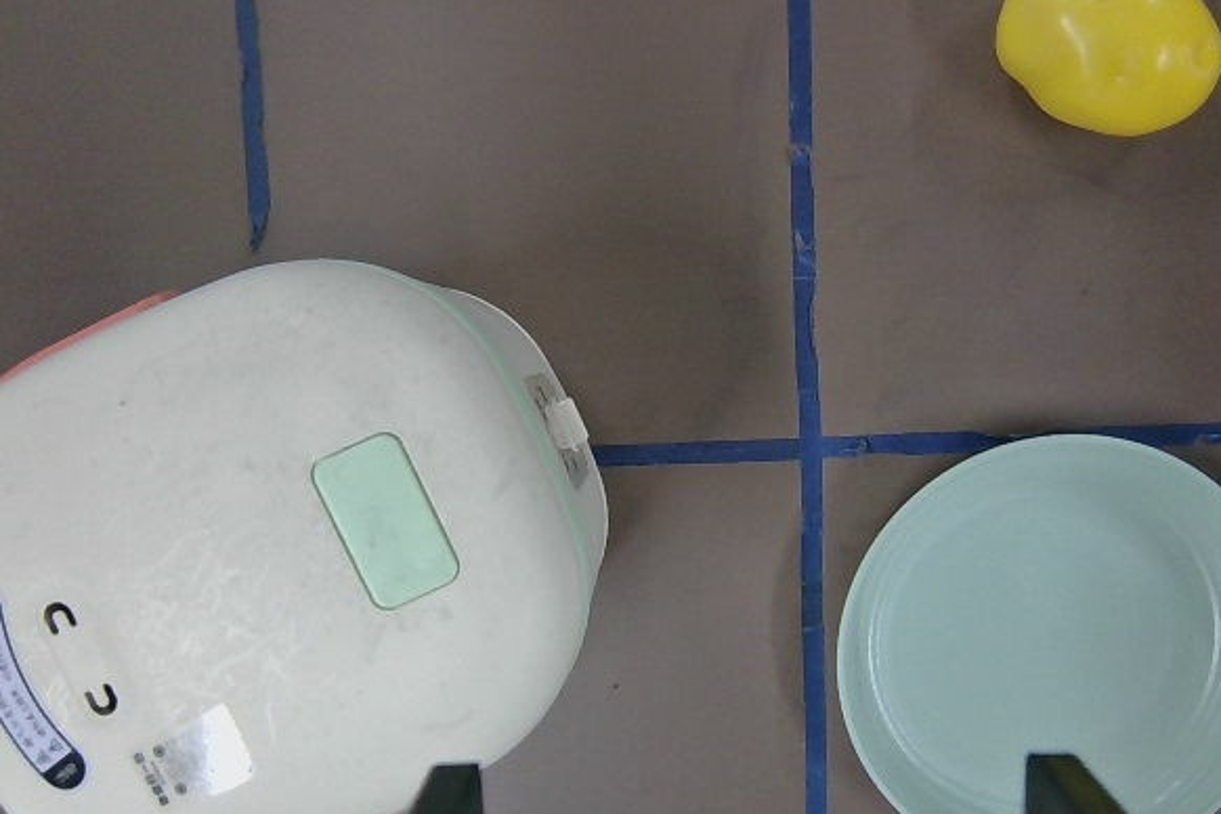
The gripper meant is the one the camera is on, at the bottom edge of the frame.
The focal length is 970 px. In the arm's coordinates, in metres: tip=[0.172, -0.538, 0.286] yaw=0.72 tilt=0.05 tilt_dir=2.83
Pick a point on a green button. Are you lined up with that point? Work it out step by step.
Green button: pixel (370, 487)
Spot straight below the gripper: (721, 529)
Error right in the picture ≈ -0.098 m
Error up in the picture ≈ 0.040 m
Picture right, in the arm's axes = (cos(yaw), sin(yaw)) = (cos(0.72), sin(0.72)) = (0.752, 0.659)
Picture up, in the arm's axes = (-sin(yaw), cos(yaw)) = (-0.659, 0.752)
Move = error right × picture right + error up × picture up = -0.098 × (0.752, 0.659) + 0.040 × (-0.659, 0.752) = (-0.100, -0.035) m
New position = tip + move = (0.172, -0.538) + (-0.100, -0.035) = (0.072, -0.573) m
Distance to move = √((-0.100)² + (-0.035)²) = 0.106 m
Lined up (within 0.02 m)? 0.106 ≥ 0.02, so no
